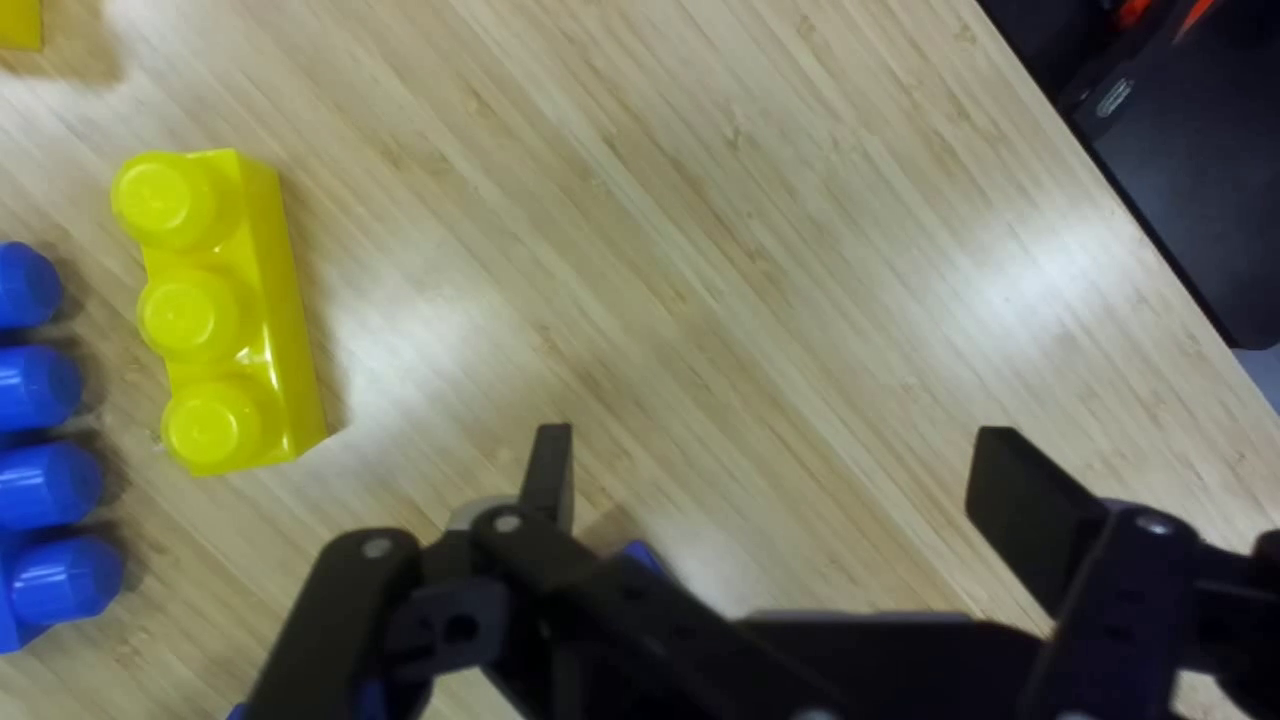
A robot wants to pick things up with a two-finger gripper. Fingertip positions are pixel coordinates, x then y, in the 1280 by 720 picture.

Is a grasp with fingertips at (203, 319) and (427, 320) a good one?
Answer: No

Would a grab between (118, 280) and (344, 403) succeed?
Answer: Yes

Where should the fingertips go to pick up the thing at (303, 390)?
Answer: [[113, 316], [343, 311]]

